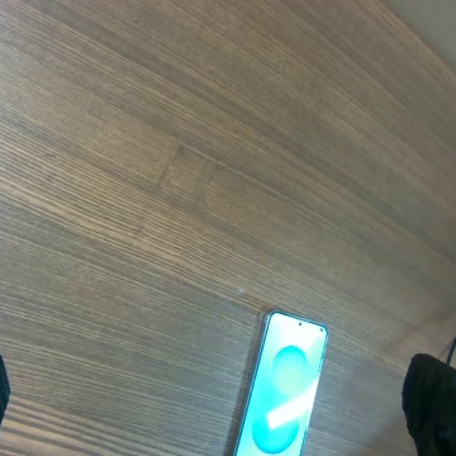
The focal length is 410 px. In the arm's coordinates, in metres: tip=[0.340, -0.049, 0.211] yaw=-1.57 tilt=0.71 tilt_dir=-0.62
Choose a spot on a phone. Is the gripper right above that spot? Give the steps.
Phone: pixel (294, 337)
Spot straight below the gripper: (70, 303)
Gap right in the image ≈ 0.195 m
Gap up in the image ≈ -0.035 m
Image right, in the arm's axes = (cos(yaw), sin(yaw)) = (cos(-1.57), sin(-1.57)) = (0.001, -1.000)
Image up, in the arm's axes = (-sin(yaw), cos(yaw)) = (1.000, 0.001)
Move = gap right × image right + gap up × image up = 0.195 × (0.001, -1.000) + (-0.035) × (1.000, 0.001) = (-0.035, -0.195) m
Target = tip + move = (0.340, -0.049) + (-0.035, -0.195) = (0.305, -0.244) m
Distance to move = √((-0.035)² + (-0.195)²) = 0.198 m
Lined up (within 0.02 m)? 0.198 ≥ 0.02, so no
